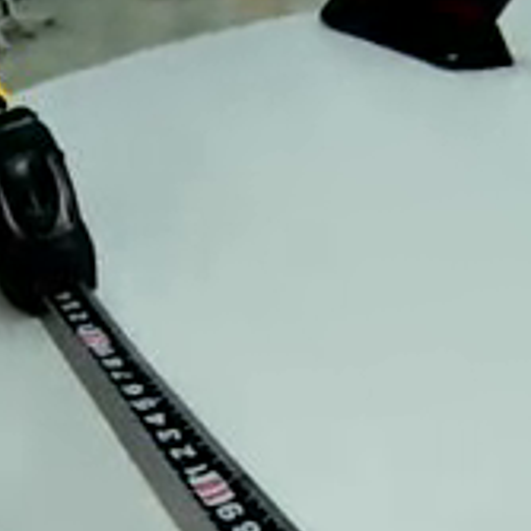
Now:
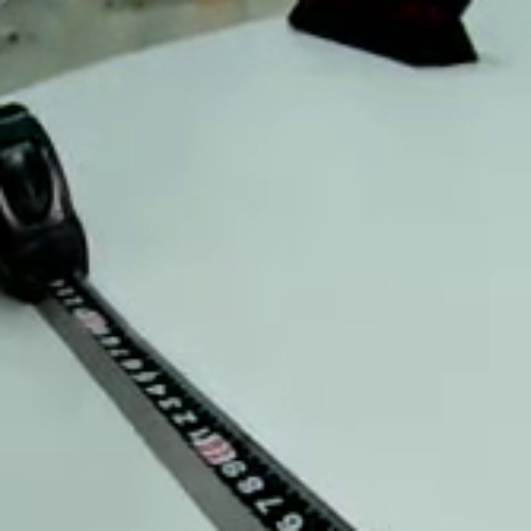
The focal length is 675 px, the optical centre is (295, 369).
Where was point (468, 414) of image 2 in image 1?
[482, 458]
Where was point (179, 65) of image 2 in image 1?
[205, 62]
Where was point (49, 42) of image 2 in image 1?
[85, 29]
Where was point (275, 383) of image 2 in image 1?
[280, 414]
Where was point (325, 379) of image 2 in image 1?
[334, 413]
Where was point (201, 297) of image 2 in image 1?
[210, 316]
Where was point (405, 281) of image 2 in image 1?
[424, 306]
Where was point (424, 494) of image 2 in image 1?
out of view
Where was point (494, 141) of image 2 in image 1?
[526, 153]
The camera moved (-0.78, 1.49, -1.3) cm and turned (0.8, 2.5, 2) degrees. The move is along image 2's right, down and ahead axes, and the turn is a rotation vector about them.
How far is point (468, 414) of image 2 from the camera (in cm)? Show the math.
In image 1: (482, 458)
Lens distortion: too large to triangulate
Depth: about 24.0 cm
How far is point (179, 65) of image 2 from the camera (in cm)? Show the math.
In image 1: (205, 62)
Lens distortion: too large to triangulate
Depth: about 56.7 cm
